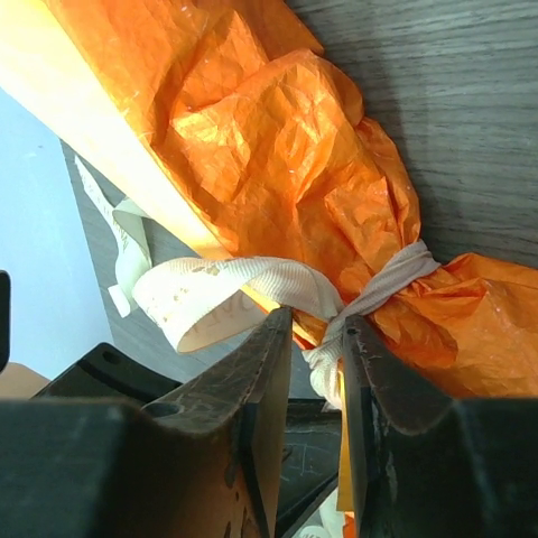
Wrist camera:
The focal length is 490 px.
Prompt: How far ahead of the fingertips is the limp cream ribbon, measured along the gripper's pointing direction? A rough figure will do. Use a full sentence.
Response: In the pointing direction, the distance still to close between the jaws and the limp cream ribbon is 0.01 m.

Prompt: Is the gripper currently to the right of the limp cream ribbon, so that it must move left? Reply YES or NO.
Response: YES

